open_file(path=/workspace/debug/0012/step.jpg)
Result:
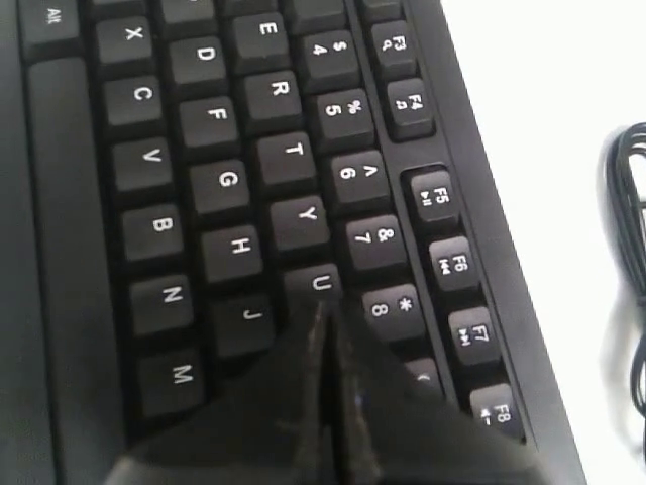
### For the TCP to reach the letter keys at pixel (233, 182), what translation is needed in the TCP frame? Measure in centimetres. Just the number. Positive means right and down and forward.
[-2.5, -3.7, 2.8]

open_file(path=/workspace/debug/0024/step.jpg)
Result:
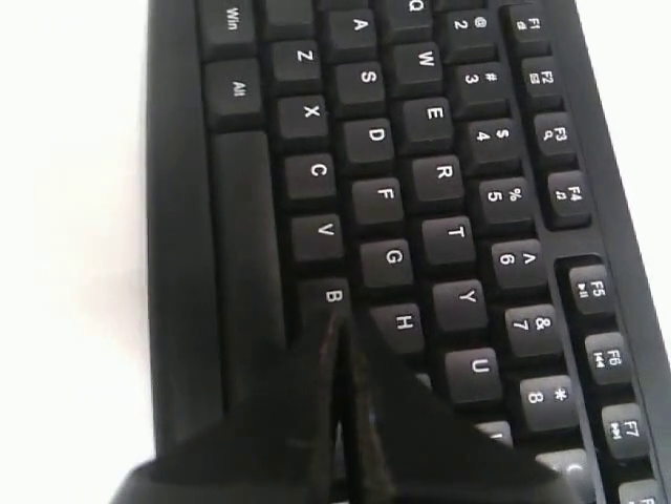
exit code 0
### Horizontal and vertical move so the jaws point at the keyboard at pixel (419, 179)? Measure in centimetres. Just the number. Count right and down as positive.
[2.4, -3.5]

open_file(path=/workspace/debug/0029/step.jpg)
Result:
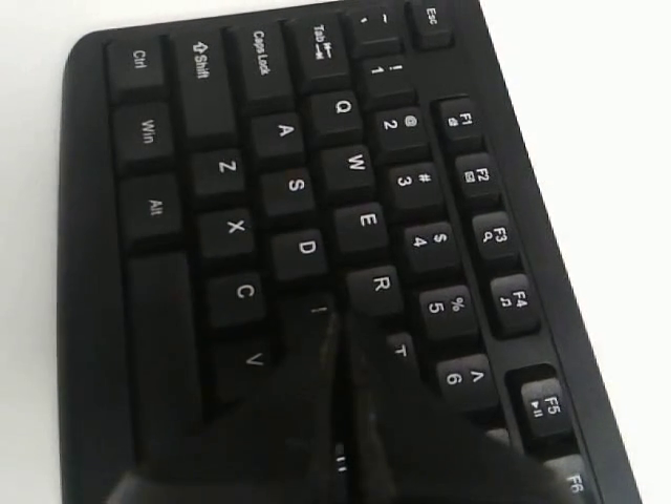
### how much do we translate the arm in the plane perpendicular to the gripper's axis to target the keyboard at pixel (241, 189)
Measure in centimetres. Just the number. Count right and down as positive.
[-2.8, -3.3]

